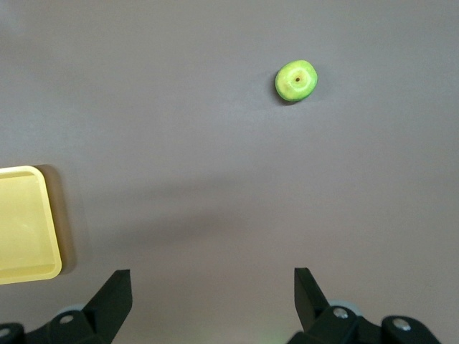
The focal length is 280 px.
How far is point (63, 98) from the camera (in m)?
0.606
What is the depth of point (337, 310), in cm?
10.3
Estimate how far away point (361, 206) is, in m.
0.631
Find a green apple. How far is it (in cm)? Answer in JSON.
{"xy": [297, 78], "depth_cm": 53.8}
